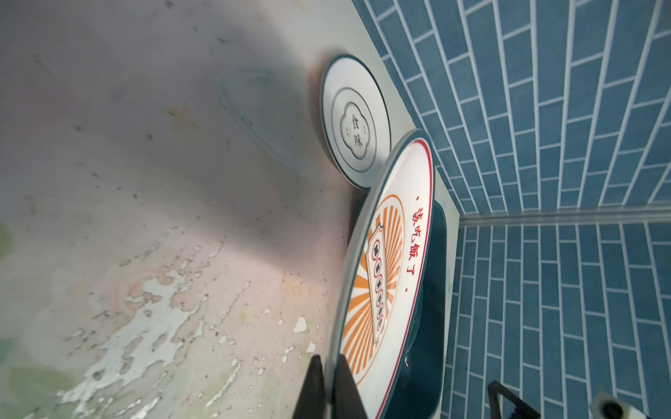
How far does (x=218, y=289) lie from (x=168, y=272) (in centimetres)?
4.3

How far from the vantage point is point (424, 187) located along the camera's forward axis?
7.19 inches

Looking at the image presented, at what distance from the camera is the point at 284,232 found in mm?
269

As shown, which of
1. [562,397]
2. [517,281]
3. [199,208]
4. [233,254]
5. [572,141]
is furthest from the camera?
[517,281]

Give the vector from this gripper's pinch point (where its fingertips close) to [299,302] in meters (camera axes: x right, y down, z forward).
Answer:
(-0.032, 0.031, 0.189)

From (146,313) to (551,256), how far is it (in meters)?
0.96

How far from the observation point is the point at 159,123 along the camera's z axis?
18.2cm

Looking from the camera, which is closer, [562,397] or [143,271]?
[143,271]

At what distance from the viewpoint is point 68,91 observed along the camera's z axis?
0.15m

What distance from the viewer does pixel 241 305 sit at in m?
0.23

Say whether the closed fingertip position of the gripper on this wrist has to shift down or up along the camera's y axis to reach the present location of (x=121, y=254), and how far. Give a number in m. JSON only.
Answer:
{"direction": "up", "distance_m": 0.035}

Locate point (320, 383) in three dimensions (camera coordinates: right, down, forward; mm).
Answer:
(-2, 46, 76)

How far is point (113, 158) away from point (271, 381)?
9.29 inches

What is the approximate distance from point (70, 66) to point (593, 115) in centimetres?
74.1

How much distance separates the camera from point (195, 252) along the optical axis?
0.656ft

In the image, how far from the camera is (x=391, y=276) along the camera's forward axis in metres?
0.19

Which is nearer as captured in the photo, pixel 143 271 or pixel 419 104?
pixel 143 271

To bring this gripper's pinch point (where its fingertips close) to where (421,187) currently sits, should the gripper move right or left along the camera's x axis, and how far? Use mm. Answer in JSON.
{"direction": "right", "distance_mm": 74}

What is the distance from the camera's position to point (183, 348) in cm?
19.3

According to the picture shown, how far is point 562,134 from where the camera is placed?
0.50 metres

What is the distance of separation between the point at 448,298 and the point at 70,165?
0.83 m

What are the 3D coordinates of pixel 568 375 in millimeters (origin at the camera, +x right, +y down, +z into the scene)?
(611, 341, 588)

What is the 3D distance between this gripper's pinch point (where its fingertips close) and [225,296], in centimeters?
15.5

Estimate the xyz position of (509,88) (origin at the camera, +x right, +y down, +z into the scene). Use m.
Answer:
(0.348, -0.251, 0.445)

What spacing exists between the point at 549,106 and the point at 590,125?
0.316 ft

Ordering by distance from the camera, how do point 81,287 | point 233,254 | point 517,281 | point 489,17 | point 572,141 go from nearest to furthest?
point 81,287
point 233,254
point 489,17
point 572,141
point 517,281

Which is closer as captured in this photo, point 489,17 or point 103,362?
point 103,362
